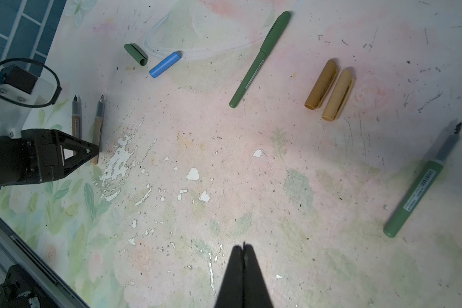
Which vertical edge of the picture, right or left, is nearest to the tan cap at (325, 80)? right
Which edge of the photo, left or right, is the tan cap at (325, 80) farther from? left
